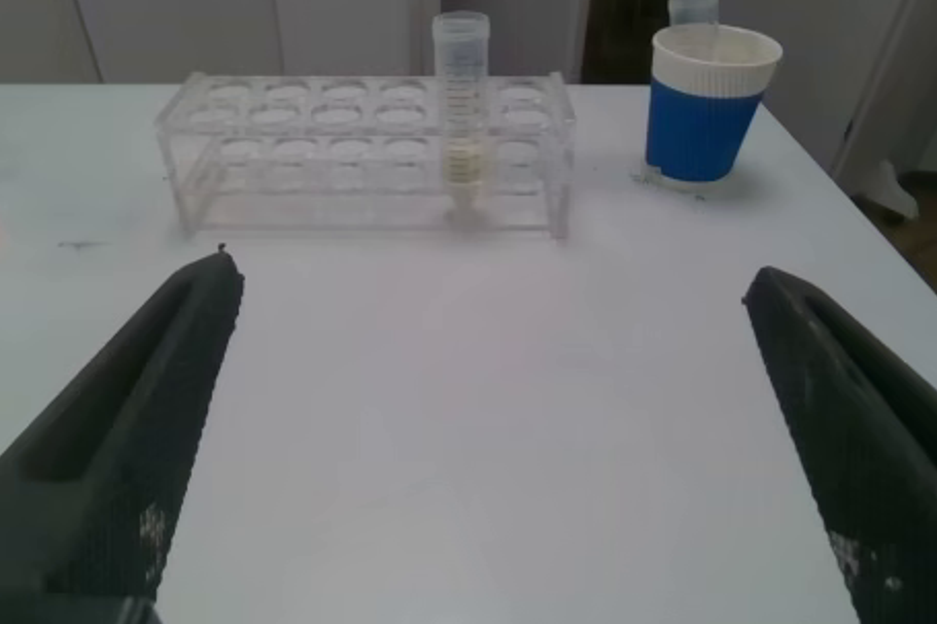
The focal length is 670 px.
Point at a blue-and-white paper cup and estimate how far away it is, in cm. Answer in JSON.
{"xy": [705, 116], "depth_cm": 41.7}
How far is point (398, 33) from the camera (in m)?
1.085
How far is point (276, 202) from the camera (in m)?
0.416
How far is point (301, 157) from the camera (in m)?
0.391
